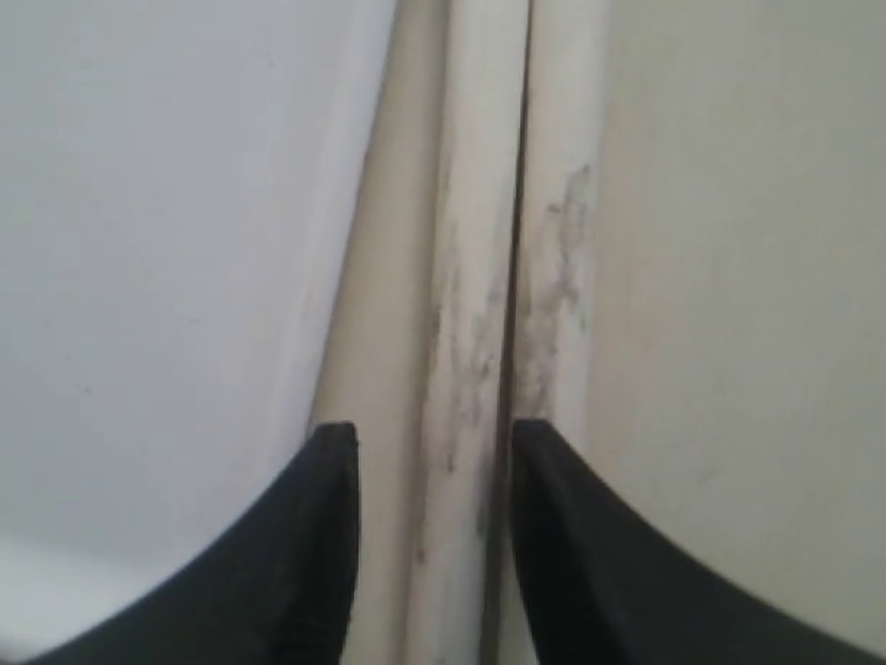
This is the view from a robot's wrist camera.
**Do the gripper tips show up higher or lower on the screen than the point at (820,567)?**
Higher.

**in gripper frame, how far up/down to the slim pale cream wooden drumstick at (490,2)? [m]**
0.073 metres up.

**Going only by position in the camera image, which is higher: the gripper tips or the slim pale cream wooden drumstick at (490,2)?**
The slim pale cream wooden drumstick at (490,2).

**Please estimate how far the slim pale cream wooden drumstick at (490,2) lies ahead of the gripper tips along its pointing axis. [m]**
About 0.030 metres.

